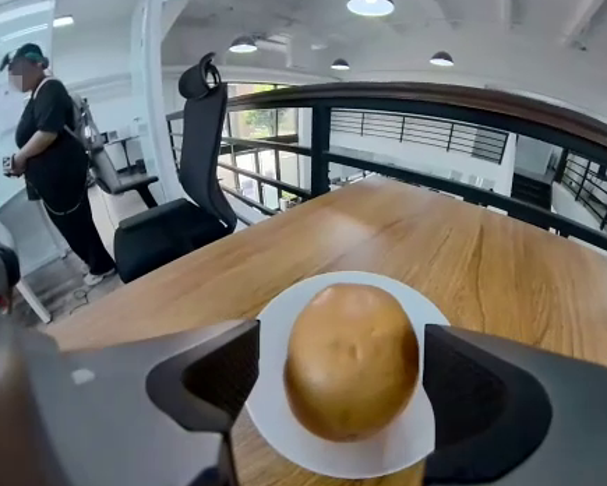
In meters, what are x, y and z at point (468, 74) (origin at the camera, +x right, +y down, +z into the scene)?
(3.781, -3.984, 3.106)

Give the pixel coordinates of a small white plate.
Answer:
(311, 447)

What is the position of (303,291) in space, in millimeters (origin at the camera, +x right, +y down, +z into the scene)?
(0, 44, 192)

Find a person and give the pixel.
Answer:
(52,168)

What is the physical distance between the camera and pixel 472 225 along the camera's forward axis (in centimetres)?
27.4

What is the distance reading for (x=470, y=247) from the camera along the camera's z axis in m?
0.231

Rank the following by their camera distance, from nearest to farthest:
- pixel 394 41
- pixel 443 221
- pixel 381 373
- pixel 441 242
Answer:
1. pixel 381 373
2. pixel 441 242
3. pixel 443 221
4. pixel 394 41

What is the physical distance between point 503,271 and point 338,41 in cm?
671.9

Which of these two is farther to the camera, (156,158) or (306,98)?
(156,158)

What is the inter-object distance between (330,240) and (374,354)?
0.199m

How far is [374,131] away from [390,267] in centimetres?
617.3

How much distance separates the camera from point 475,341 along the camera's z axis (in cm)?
5.3

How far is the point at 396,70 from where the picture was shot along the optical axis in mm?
4212

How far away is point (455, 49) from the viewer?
2.904 m

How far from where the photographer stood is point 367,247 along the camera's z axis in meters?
0.251

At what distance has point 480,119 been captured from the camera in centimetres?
29.9

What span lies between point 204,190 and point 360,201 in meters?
0.760

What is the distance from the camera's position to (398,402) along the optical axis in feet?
0.226

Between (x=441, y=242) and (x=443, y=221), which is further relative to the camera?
(x=443, y=221)
